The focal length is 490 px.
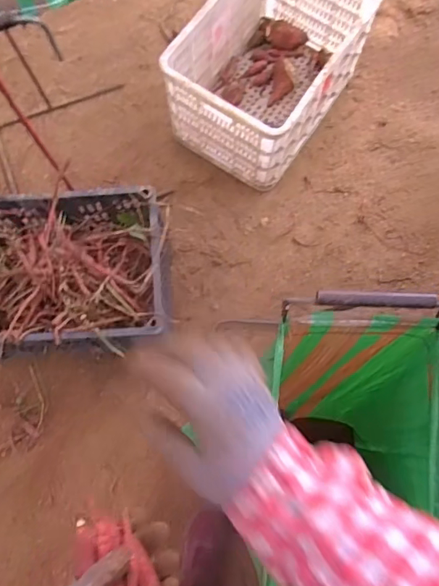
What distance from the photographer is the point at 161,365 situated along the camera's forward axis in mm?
341

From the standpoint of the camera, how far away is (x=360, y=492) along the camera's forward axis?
1.068ft

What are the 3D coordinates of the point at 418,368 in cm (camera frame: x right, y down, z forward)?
(27.4, 10.4, 66.9)

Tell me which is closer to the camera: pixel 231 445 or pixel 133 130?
pixel 231 445

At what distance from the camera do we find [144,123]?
1466 mm

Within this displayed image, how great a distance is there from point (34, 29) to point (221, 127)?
72.5 cm

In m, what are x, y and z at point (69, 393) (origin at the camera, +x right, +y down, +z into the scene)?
(-0.390, 0.261, 1.287)

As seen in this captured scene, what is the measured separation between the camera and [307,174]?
1.432m

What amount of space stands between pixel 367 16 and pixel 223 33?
1.265 ft

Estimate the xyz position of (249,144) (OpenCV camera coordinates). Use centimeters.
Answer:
(7.8, -37.9, 125.1)

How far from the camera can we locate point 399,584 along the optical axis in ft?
0.920

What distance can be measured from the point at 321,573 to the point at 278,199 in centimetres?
121.1

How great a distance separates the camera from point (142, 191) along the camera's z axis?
1.114m

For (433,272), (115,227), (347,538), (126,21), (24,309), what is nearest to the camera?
(347,538)

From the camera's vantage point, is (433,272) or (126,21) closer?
(433,272)

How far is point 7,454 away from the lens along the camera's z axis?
1252 millimetres

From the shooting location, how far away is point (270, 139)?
116.8 centimetres

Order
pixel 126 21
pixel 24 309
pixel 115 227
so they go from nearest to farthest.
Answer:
1. pixel 24 309
2. pixel 115 227
3. pixel 126 21

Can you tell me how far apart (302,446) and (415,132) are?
4.581 ft

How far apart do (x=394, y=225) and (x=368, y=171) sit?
18.1 centimetres

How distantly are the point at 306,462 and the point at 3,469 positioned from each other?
1147mm

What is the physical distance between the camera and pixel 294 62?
4.976ft

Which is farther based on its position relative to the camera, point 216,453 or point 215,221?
point 215,221
